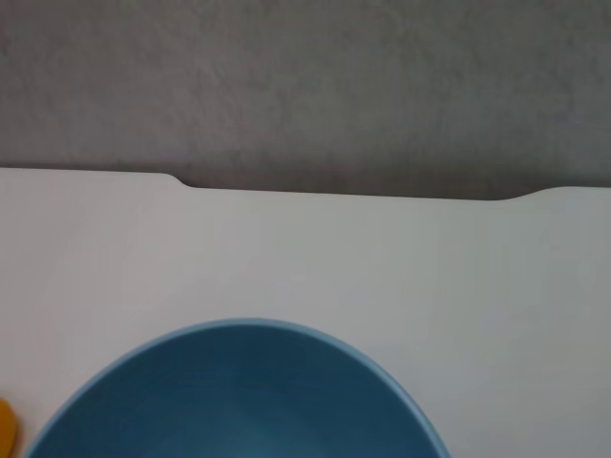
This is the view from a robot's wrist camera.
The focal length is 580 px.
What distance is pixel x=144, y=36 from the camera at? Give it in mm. 551 millimetres
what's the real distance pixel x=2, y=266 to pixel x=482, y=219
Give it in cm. 47 centimetres
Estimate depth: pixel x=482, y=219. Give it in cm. 48 centimetres
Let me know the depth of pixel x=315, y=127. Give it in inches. 22 inches
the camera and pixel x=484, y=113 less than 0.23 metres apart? Nope
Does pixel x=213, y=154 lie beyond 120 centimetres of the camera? Nope
